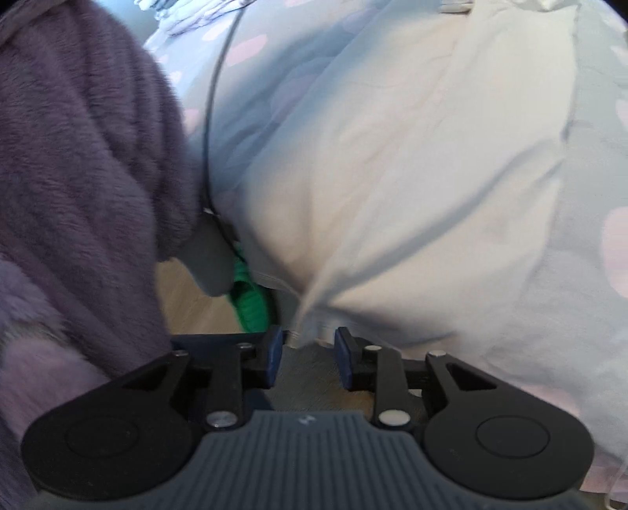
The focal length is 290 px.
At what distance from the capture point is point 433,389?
0.239 ft

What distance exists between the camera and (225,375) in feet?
0.25

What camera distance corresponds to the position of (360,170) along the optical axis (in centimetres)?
17.2

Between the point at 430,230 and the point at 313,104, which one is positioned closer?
the point at 430,230

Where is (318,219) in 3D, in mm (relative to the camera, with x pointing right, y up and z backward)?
(5, 28, -180)

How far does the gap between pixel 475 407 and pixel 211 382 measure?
0.218 feet

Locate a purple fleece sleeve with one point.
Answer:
(79, 177)

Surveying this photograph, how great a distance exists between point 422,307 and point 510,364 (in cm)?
6.1

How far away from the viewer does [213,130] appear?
0.809 feet

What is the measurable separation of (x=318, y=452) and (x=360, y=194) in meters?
0.15

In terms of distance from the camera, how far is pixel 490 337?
129 millimetres

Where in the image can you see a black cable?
(207, 127)

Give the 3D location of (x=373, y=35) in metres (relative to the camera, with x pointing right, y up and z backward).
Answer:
(0.057, 0.207, -0.202)

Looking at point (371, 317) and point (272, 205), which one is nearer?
point (371, 317)

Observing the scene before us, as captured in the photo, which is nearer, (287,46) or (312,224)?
(312,224)

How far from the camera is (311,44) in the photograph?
0.749ft

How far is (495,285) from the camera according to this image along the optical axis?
0.422 ft

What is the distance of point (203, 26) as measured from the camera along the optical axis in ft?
1.24

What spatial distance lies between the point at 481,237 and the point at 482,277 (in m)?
0.02
